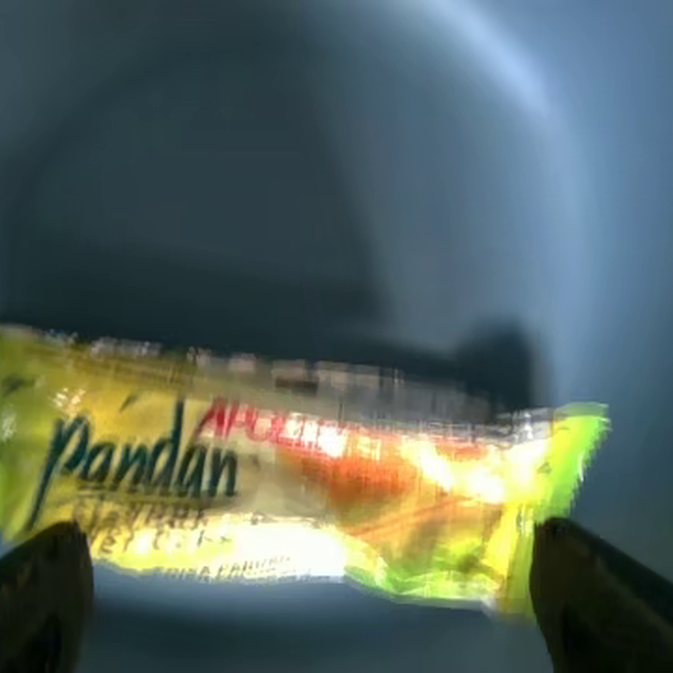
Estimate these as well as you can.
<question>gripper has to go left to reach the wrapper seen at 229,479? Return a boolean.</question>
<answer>true</answer>
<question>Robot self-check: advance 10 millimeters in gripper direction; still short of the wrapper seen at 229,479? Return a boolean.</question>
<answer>true</answer>
